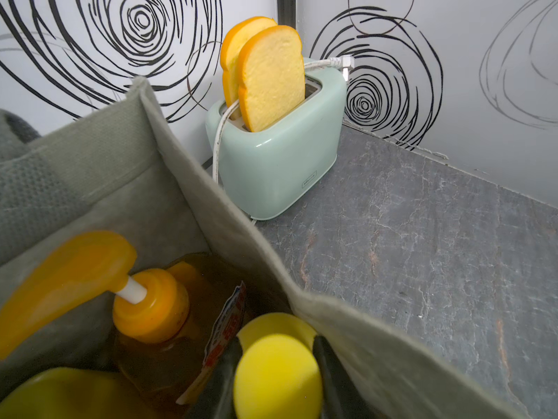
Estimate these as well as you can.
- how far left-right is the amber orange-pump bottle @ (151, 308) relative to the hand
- 0.07 m to the left
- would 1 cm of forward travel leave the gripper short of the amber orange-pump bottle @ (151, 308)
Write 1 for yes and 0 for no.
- 1
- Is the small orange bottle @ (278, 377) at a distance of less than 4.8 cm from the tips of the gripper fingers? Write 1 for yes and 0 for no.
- 1
